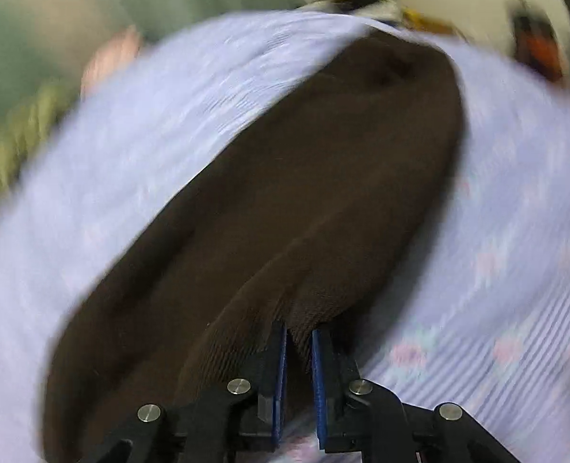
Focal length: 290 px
Q: So how far is the spot at x=86, y=338 from the spot at x=514, y=352 in cm?
A: ~27.7 cm
Q: How far back from the lens is the spot at x=156, y=308 in cm?
A: ~17.7 cm
Q: Looking at this photo, what's the depth of the spot at x=138, y=159 in cm?
A: ~35.2 cm
Q: Between the spot at x=86, y=338 and the spot at x=514, y=352, which is nearer the lens?
A: The spot at x=514, y=352
Q: Pick the nearer of the spot at x=135, y=340 and the spot at x=214, y=128.
A: The spot at x=135, y=340
Q: Please tell me the depth of the spot at x=184, y=231 as seen from the camera. In cm, please.
A: ~20.8 cm
